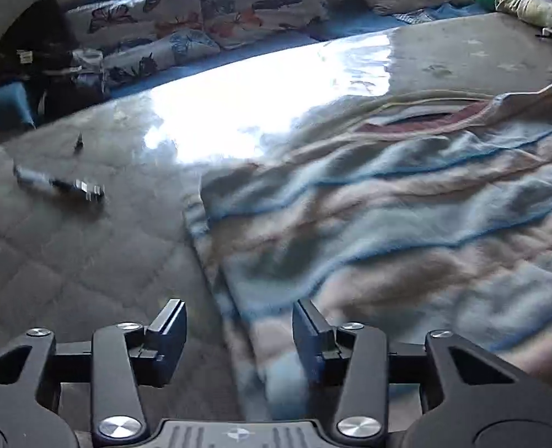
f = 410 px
1. What is the depth value of the striped sweater seen at (430, 220)? Measure in cm. Digits only.
22.1
2. Is the surface at (210, 193) less than 11 cm away from where the picture was taken? Return a boolean.
false
3. Tell me: the surface at (456, 189) or the surface at (378, 41), which is nearer the camera?
surface at (456, 189)
4. How far does the surface at (98, 22) lie from the point of view of this shot? Measure in cm. Digits only.
149.7
5. Estimate how far from the lens the surface at (330, 81) is. Measure in cm. Digits only.
41.6
6. What's the distance from my viewpoint to the surface at (110, 160)? Measure in cm. Digits only.
35.7
7. Compute the depth of the surface at (82, 243) in camera coordinates. Measure in cm. Digits only.
27.4
